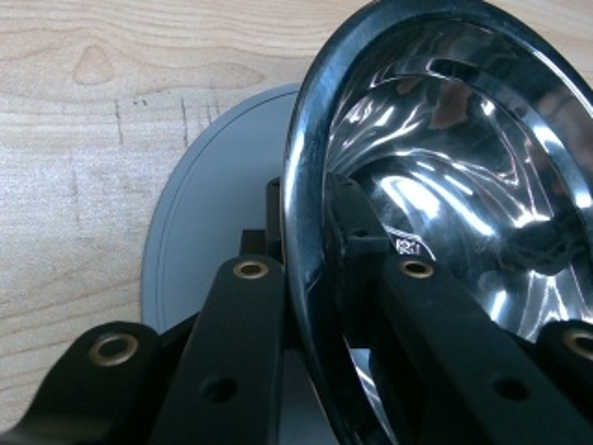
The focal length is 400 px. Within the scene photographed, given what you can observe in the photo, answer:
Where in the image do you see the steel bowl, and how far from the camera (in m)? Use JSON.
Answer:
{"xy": [495, 186], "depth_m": 0.169}

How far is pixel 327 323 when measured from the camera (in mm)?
81

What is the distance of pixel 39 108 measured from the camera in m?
0.117

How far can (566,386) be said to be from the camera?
0.059m

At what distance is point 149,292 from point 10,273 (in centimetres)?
3.5

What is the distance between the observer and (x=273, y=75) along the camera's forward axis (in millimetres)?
154

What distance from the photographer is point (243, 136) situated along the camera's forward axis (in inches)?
5.41

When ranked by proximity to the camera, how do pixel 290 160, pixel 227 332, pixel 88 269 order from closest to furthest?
1. pixel 227 332
2. pixel 290 160
3. pixel 88 269

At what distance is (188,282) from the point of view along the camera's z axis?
11.7 centimetres

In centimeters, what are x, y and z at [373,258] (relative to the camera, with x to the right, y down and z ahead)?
(1.6, 0.7, 8.3)

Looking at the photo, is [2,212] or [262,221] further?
[262,221]

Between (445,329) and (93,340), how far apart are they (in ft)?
0.180

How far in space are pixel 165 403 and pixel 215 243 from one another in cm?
7.7

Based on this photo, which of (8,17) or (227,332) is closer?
(227,332)

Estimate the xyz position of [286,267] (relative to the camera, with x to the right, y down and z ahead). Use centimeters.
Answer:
(-0.2, 0.9, 8.4)

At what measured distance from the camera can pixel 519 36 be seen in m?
0.143

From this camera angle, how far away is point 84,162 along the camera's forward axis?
118 millimetres
